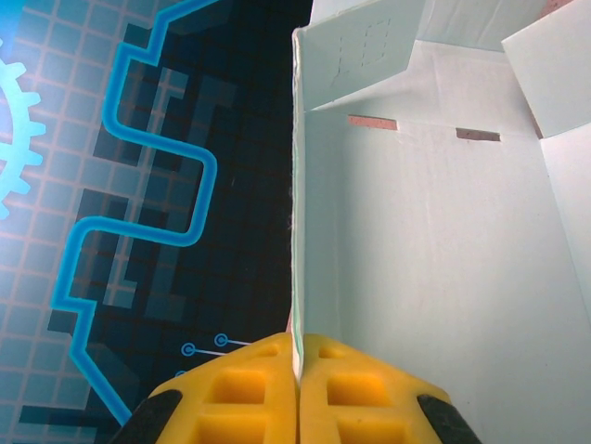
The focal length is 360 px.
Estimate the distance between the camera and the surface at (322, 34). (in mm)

132

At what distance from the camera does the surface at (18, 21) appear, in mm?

419

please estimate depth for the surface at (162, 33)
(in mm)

462

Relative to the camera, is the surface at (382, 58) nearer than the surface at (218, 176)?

yes

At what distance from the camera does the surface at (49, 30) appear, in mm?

428

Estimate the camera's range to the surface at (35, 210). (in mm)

424

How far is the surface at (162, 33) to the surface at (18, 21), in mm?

159

